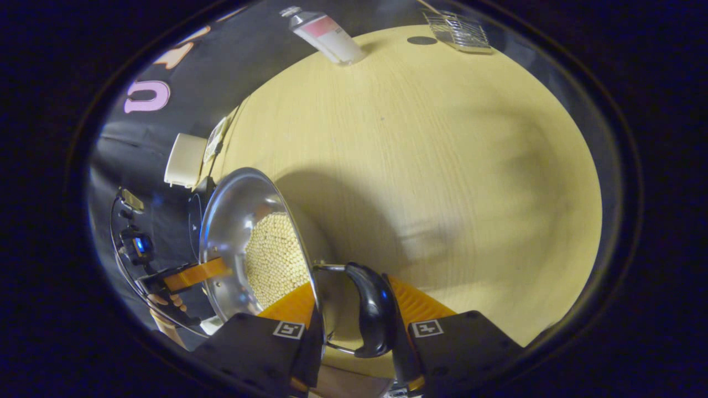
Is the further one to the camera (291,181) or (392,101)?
(291,181)

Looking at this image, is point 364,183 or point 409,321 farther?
point 364,183

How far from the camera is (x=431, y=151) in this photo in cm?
15.1

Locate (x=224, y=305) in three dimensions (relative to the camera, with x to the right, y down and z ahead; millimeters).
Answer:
(-221, 196, 186)

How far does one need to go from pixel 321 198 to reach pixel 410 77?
21.2 centimetres

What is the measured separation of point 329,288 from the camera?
0.117 m

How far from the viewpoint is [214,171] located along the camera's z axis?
0.406 metres

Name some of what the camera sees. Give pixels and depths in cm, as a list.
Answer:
- pot [232,210]: 22.6 cm

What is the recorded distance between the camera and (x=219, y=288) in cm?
20.1

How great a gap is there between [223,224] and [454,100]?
375 mm

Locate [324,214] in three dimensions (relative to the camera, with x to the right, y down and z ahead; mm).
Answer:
(-35, 14, 197)

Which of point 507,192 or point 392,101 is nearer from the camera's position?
point 507,192

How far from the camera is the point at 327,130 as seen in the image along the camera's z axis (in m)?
0.211

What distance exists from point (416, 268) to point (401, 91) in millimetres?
223

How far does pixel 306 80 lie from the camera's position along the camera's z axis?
0.844 feet

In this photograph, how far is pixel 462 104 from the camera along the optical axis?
135mm

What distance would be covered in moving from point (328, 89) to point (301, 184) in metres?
0.180

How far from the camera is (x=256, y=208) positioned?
0.227 meters
